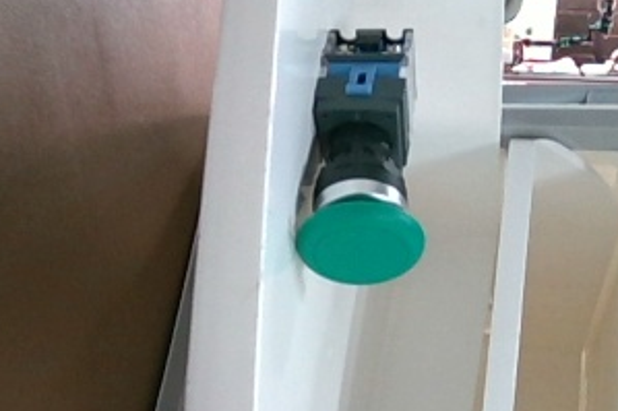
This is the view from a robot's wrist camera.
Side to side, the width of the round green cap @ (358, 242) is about 3.7 cm.
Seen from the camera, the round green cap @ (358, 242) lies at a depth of 23.5 cm.
